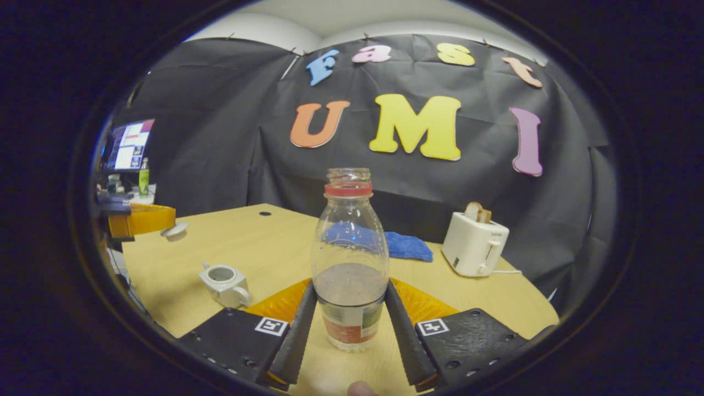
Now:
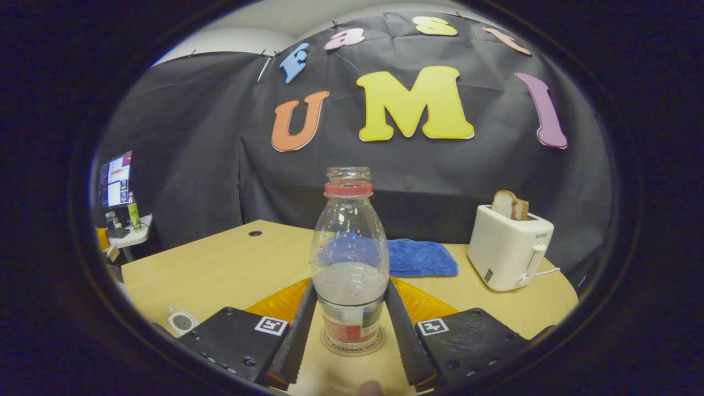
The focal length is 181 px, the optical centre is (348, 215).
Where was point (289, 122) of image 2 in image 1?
[309, 123]
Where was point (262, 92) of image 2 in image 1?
[286, 89]
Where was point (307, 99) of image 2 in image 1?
[329, 105]
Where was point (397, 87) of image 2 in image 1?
[407, 110]
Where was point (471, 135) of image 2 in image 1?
[457, 157]
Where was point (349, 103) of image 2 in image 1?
[365, 116]
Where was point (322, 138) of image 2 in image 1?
[337, 142]
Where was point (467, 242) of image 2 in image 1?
[443, 238]
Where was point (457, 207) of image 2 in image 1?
[437, 211]
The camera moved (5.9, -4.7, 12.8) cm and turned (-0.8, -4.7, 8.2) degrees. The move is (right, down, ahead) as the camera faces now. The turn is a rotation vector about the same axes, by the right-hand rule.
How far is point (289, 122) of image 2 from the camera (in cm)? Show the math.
In image 1: (309, 123)
Lens distortion: too large to triangulate
Estimated depth ≈ 71.9 cm
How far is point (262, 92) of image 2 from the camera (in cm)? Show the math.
In image 1: (286, 89)
Lens distortion: too large to triangulate
Estimated depth ≈ 74.0 cm
